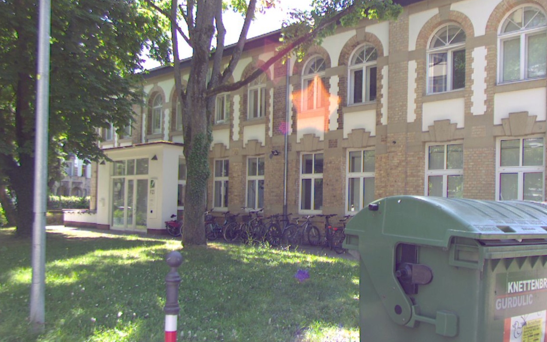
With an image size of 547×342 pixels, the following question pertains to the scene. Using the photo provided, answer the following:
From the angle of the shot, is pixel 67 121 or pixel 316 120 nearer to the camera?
pixel 67 121

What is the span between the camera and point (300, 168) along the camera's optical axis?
57.8 ft

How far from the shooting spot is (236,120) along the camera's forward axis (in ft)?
65.2

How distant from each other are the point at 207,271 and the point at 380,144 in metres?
8.85

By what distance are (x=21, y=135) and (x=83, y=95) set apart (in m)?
2.83

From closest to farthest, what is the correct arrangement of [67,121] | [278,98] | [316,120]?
[67,121]
[316,120]
[278,98]

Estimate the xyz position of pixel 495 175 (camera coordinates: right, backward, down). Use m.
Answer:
(6.15, -12.82, 0.11)

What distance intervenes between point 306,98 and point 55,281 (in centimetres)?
1254

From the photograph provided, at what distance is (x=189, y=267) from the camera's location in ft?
27.7

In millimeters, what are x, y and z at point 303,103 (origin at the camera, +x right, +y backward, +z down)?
(1158, -18006, -2438)

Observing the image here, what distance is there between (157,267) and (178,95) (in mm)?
6209

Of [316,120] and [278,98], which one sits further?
[278,98]

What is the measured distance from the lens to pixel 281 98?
1801 cm

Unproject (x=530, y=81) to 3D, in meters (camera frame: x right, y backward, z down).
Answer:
(6.72, -12.17, -2.25)

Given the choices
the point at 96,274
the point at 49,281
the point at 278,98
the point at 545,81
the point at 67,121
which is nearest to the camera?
the point at 49,281

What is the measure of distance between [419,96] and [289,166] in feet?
18.0

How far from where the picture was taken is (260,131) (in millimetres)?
18922

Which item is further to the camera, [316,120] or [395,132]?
[316,120]

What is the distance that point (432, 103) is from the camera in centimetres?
1410

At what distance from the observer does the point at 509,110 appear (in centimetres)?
1252

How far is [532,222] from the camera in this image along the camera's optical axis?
9.32 ft

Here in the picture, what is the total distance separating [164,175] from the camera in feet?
64.8

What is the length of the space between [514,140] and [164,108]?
16.0m
